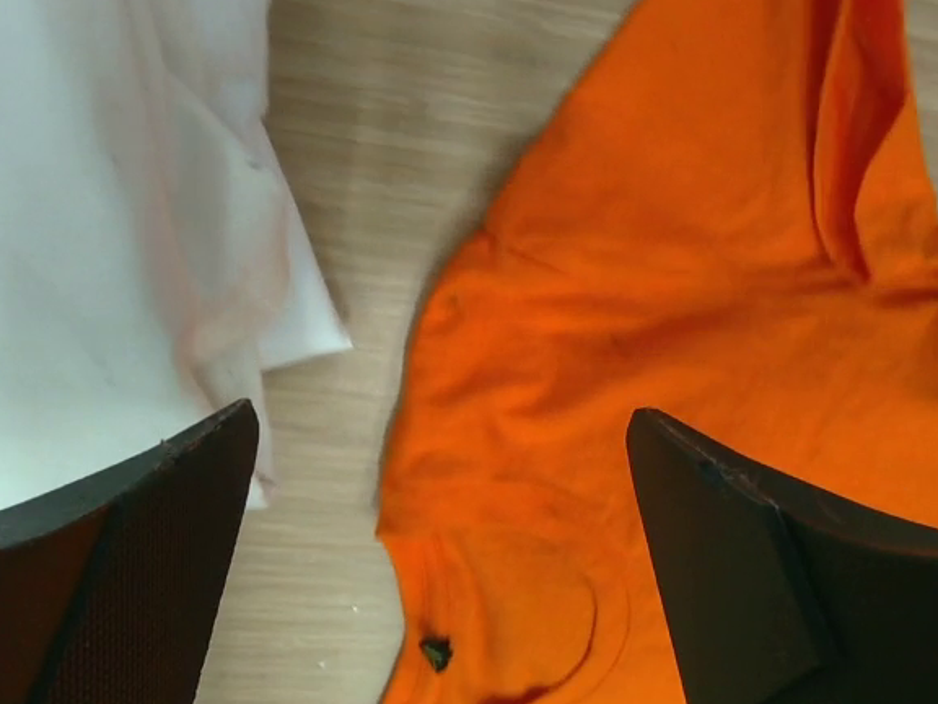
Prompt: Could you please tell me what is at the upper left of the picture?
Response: It is a white, slightly see-through sheet of material with folds in it.

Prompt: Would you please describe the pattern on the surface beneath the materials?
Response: It has a streaky, wood-grain pattern.

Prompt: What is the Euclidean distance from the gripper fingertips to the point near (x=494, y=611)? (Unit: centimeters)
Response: Roughly 19.1 cm

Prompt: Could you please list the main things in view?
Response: An orange cloth, a white sheet-like material, a light wood-look surface and two dark gripper fingers are in view.

